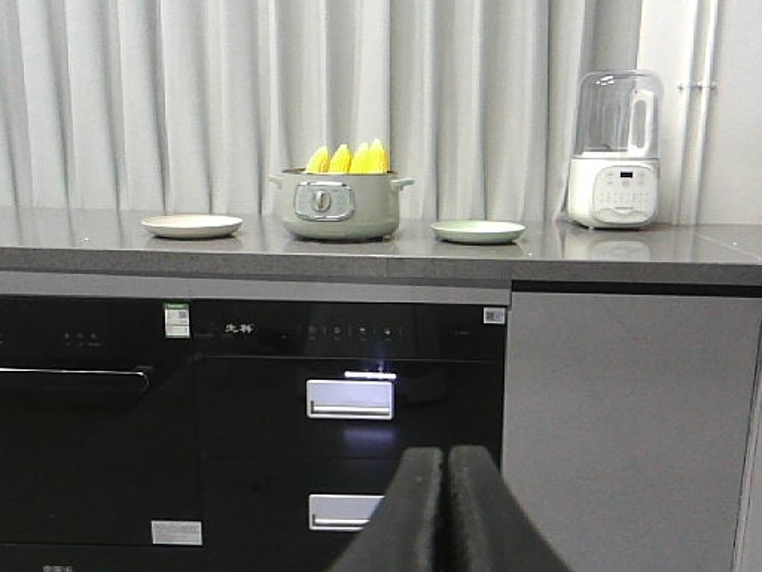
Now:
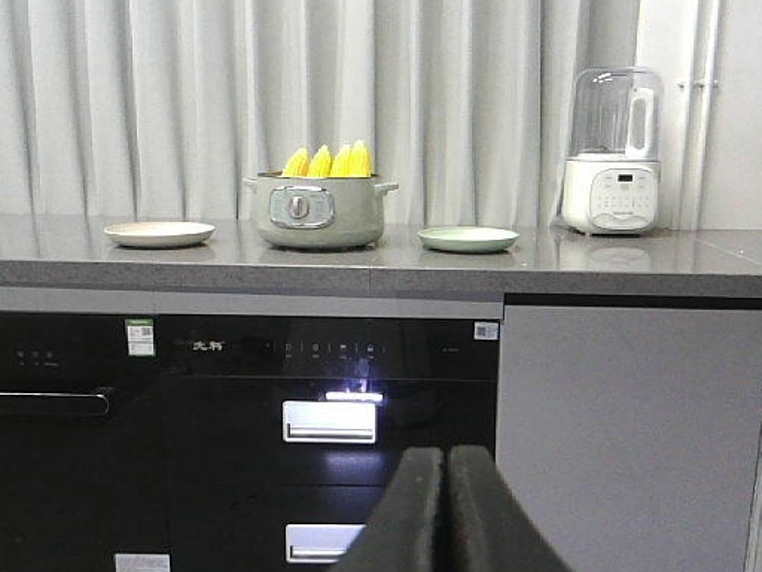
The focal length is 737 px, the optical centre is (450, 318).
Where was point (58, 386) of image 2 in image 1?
[101, 365]
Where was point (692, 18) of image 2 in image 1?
[692, 23]
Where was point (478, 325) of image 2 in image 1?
[487, 310]
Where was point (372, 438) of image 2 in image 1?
[389, 415]
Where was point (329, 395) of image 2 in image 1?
[349, 374]
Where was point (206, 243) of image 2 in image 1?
[234, 235]
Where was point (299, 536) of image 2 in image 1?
[321, 506]
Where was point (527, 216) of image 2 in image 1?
[534, 211]
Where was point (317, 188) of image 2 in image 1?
[338, 183]
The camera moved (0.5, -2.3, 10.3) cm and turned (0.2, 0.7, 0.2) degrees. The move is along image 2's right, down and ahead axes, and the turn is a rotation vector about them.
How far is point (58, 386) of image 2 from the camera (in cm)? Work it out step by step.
Same point in image 1: (101, 365)
Lens distortion: small
Without the rotation = (101, 365) rotated by (-0.2, -0.7, -0.2) degrees = (90, 369)
Parallax in x = 90 - 58 = 32 px
Pixels from centre = 90 - 450 = -360 px
Depth = (focal length * move right - pixels from centre * move ahead) / parallax = (737 * 0.5 - (-360) * 10.3) / 32 = (368.5 - (-3708)) / 32 = 4076.5 / 32 = 127.4 cm
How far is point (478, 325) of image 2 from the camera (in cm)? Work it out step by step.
Same point in image 1: (487, 310)
Lens distortion: small
Without the rotation = (487, 310) rotated by (-0.2, -0.7, -0.2) degrees = (478, 312)
Parallax in y = 312 - 325 = -13 px
Pixels from centre = 312 - 318 = -6 px
Depth = (focal length * move down - pixels from centre * move ahead) / parallax = (737 * (-2.3) - (-6) * 10.3) / (-13) = (-1695.1 - (-61.8)) / (-13) = -1633.3 / (-13) = 125.6 cm
